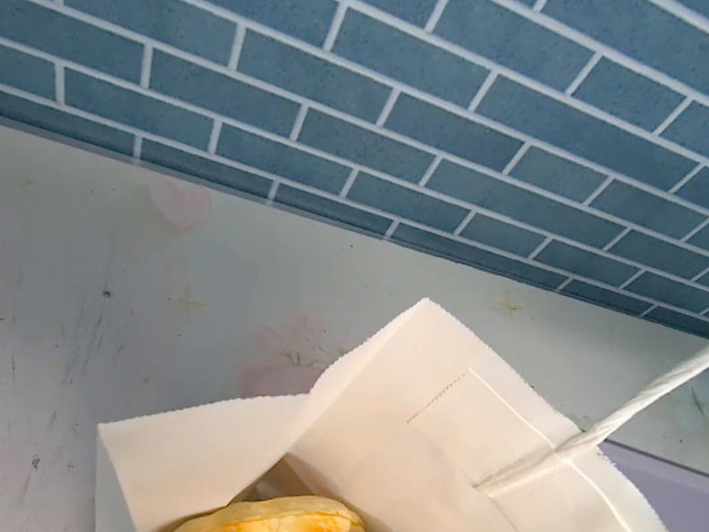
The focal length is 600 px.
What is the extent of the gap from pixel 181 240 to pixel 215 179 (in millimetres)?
92

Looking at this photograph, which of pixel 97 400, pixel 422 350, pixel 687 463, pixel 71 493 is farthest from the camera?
pixel 687 463

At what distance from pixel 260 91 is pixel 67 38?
5.90 inches

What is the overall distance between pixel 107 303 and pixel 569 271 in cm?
50.5

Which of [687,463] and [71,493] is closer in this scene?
[71,493]

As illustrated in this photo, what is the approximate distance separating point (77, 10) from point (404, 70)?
0.251m

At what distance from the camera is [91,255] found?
1.601 feet

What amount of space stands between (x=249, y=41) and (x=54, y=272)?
224 millimetres

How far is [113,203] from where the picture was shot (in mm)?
524

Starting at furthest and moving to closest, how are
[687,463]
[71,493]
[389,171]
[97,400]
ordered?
[687,463]
[389,171]
[97,400]
[71,493]

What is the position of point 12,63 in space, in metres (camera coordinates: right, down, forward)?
(-0.276, -0.144, 0.526)

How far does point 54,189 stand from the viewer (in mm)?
509

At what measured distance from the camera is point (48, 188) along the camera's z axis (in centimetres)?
50.7

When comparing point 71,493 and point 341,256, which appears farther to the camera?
point 341,256

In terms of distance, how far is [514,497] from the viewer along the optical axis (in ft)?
0.669

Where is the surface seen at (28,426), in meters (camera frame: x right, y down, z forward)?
(-0.222, 0.102, 0.391)

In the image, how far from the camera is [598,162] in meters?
0.609

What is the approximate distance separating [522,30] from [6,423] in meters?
0.461

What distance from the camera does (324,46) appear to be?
51.9cm

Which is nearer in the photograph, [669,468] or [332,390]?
[332,390]

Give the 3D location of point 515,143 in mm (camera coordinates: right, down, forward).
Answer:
(145, -95, 590)

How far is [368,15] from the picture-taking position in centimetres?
50.2

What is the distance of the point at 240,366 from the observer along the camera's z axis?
48.8cm
